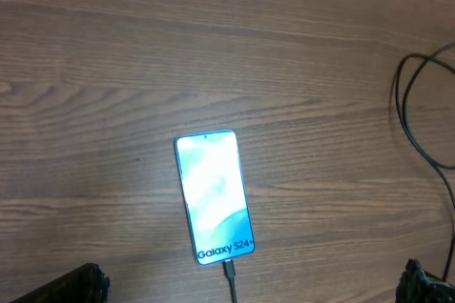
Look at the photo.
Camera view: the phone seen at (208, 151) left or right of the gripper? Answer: Left.
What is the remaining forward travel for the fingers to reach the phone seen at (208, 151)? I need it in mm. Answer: 282 mm.
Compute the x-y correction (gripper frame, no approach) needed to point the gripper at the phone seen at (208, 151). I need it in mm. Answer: 59 mm to the left, 72 mm down.
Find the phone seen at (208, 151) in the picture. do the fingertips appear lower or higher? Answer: Lower.
